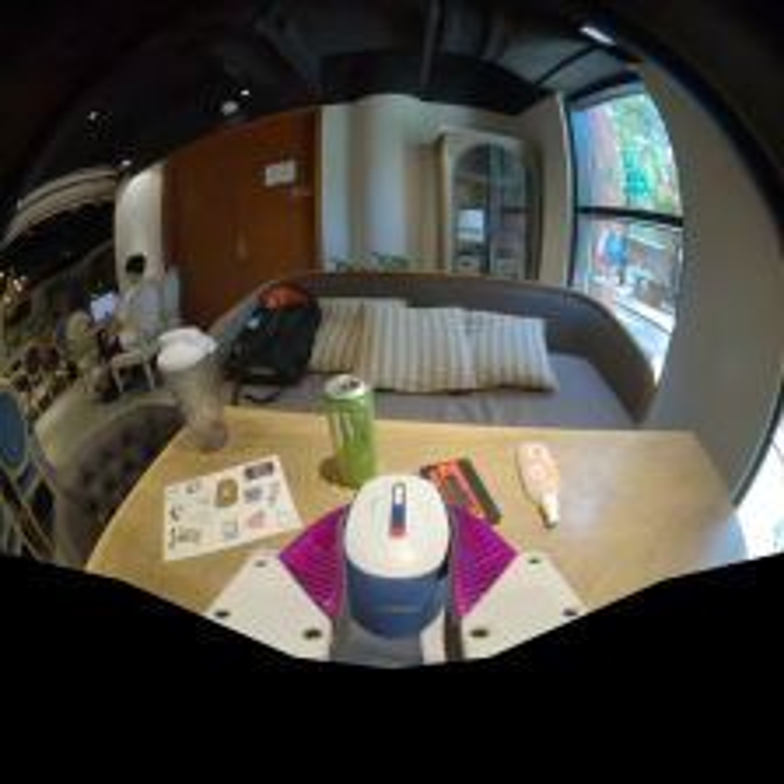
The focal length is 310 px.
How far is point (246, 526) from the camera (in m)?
0.353
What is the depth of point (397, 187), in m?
2.268
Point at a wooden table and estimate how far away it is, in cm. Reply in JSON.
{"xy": [614, 526], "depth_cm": 31.9}
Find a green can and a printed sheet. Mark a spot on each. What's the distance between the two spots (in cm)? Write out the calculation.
Green can: at (351, 428), depth ≈ 36.8 cm
Printed sheet: at (232, 505), depth ≈ 38.1 cm
Gap across the image ≈ 22.1 cm
Depth gap = 38.1 − 36.8 = 1.3 cm
Straight-line distance = √(gap across the image² + depth gap²) = √(22.1² + 1.3²) = 22.1 cm
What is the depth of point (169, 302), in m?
2.338
